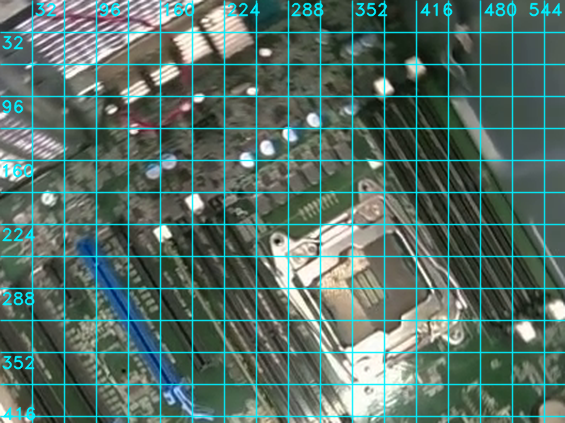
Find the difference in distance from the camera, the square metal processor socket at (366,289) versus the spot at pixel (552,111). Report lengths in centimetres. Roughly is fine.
6 centimetres.
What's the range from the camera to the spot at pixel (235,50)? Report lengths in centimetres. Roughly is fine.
28 centimetres.
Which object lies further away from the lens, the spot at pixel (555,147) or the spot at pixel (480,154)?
The spot at pixel (480,154).
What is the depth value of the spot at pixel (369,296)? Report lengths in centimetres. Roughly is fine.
30 centimetres.
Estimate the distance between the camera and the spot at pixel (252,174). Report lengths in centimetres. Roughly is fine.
30 centimetres.
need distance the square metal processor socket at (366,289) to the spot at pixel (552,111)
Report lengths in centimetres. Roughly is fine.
12 centimetres.
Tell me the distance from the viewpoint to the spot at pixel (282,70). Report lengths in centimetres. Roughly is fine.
31 centimetres.
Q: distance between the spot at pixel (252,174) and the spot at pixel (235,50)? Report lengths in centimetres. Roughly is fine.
6 centimetres.
